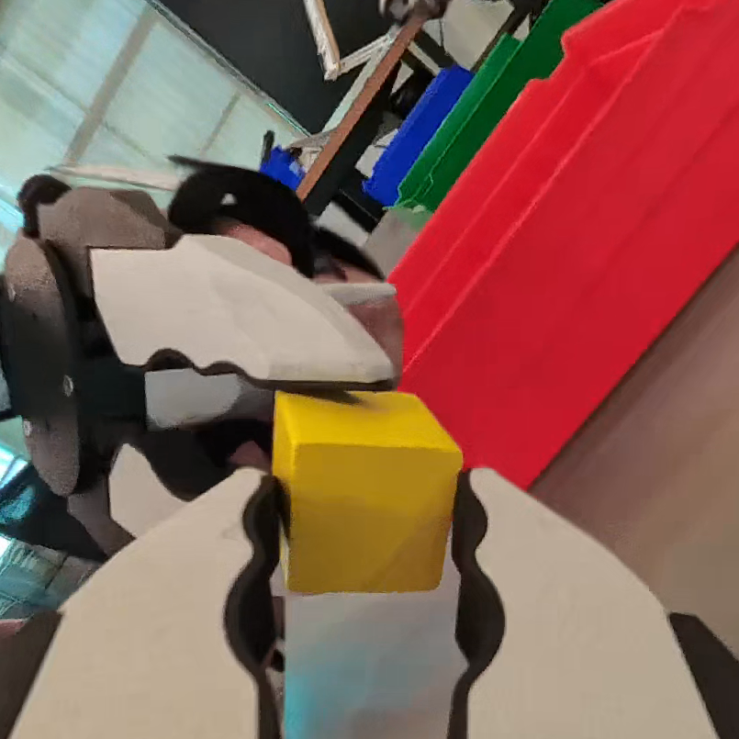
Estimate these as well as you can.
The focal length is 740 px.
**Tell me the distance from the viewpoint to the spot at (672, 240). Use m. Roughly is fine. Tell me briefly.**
About 0.39 meters from the camera.

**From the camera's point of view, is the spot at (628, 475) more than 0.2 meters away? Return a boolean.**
True

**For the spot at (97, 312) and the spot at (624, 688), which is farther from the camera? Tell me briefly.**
The spot at (97, 312), by depth.

